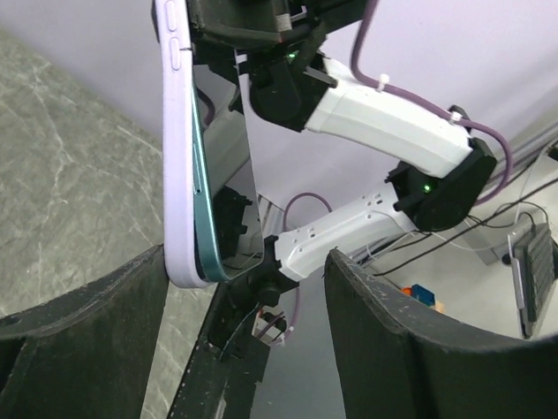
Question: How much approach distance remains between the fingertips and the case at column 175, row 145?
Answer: 1.0 in from the fingertips.

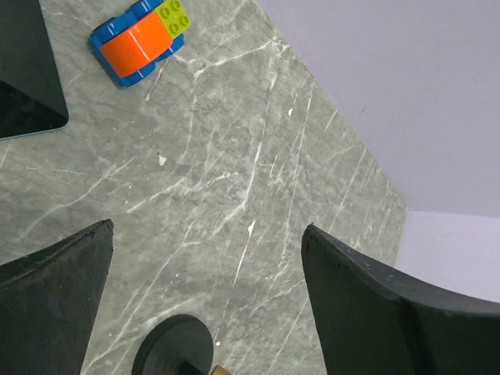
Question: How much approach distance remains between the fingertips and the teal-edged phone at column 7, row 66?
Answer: 6.2 in from the fingertips.

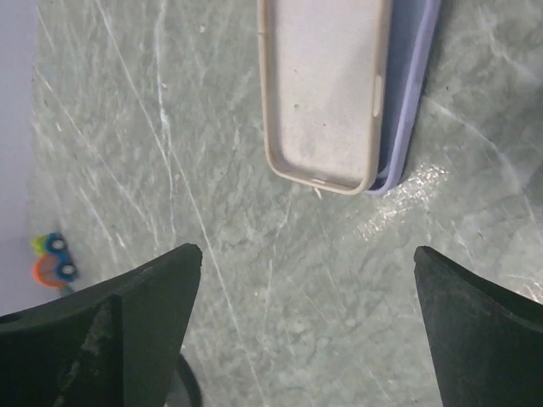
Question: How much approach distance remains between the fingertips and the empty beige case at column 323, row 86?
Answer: 4.6 in from the fingertips.

